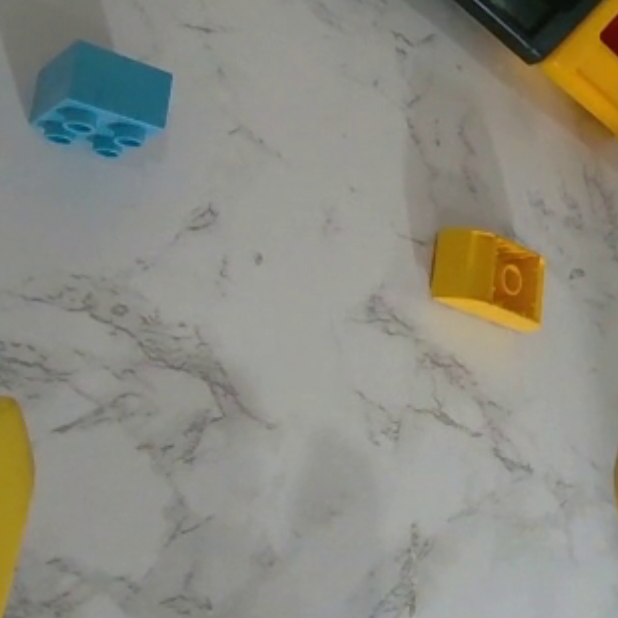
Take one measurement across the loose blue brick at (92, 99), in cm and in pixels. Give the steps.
Real span: about 4.2 cm
Edges: (37, 81), (165, 123)
Span in pixels = sqrt((165 - 37)^2 + (123 - 81)^2) = 135 px
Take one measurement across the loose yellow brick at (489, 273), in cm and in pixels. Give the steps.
Real span: about 3.6 cm
Edges: (476, 316), (502, 237)
Span in pixels = sqrt((502 - 476)^2 + (316 - 237)^2) = 83 px
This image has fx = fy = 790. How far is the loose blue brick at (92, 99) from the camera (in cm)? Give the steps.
Distance = focal length * real span / span in pixels = 790 * 4.2 / 135 = 24.6 cm
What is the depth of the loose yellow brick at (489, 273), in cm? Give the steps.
Distance = focal length * real span / span in pixels = 790 * 3.6 / 83 = 34.3 cm
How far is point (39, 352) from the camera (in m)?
0.23
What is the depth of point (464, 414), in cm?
34.3
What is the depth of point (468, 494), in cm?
33.6
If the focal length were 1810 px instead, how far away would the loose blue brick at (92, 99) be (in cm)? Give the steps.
Distance = focal length * real span / span in pixels = 1810 * 4.2 / 135 = 56.3 cm
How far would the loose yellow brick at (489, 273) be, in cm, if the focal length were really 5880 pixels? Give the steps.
Distance = focal length * real span / span in pixels = 5880 * 3.6 / 83 = 255.0 cm
